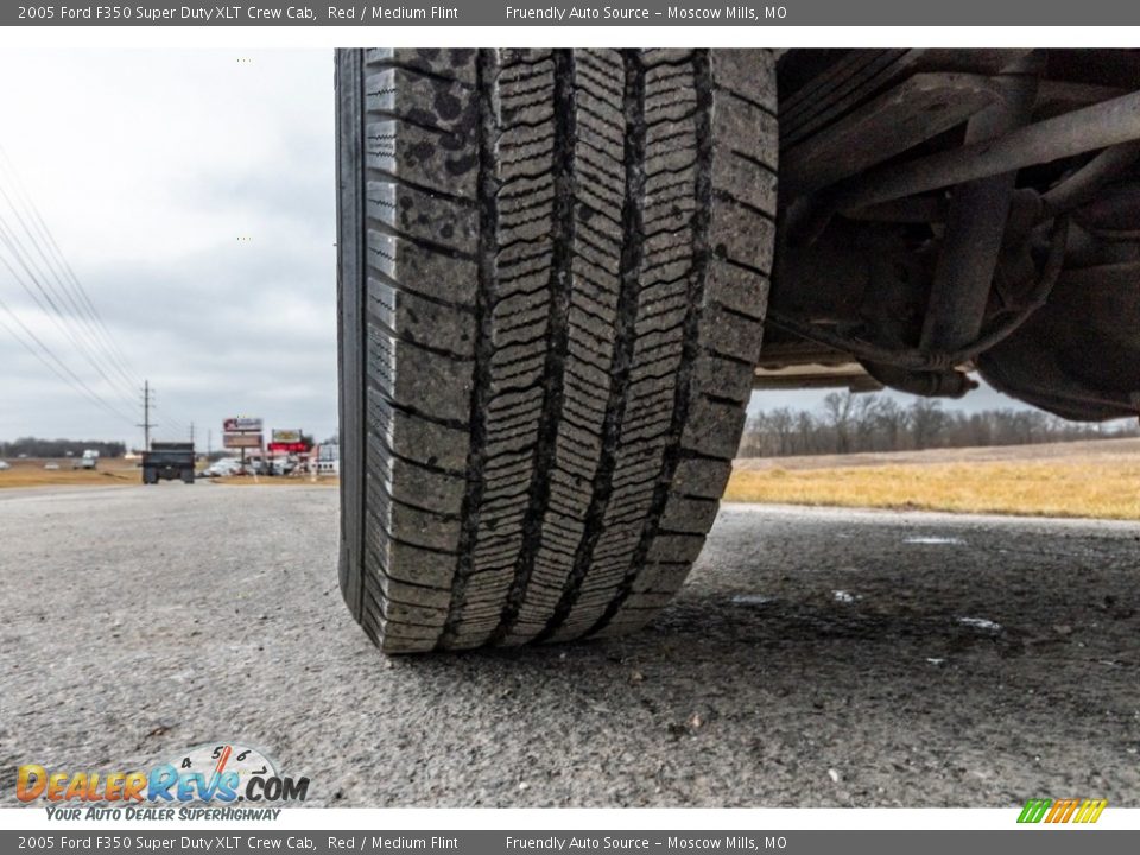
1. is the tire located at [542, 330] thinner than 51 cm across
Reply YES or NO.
YES
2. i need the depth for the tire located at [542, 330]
22.2 in
